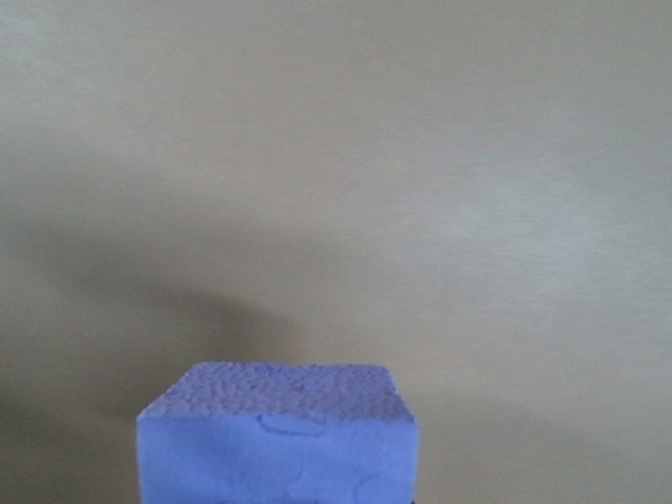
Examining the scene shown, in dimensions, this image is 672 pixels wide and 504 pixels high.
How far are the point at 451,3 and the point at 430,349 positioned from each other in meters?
0.16

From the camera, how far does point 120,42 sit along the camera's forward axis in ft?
0.86

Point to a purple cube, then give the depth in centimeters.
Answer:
(277, 496), 11.0 centimeters

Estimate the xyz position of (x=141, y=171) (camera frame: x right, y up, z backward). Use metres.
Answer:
(-0.092, 0.038, -0.264)

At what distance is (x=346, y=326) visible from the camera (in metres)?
0.27

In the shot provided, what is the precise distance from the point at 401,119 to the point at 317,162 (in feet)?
0.14

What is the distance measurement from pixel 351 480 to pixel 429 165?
0.18 meters

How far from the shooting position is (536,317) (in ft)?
0.88

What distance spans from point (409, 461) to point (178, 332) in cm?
18.1

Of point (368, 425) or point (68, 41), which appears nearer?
point (368, 425)

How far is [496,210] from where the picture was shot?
265mm

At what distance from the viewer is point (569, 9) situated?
10.28 inches

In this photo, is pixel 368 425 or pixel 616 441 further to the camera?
pixel 616 441

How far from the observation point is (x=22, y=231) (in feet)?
0.87

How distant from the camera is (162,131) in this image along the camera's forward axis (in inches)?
10.38

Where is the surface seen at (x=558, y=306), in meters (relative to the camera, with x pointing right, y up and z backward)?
(0.105, -0.026, -0.266)

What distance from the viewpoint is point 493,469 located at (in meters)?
0.27

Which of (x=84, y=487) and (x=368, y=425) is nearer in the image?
(x=368, y=425)
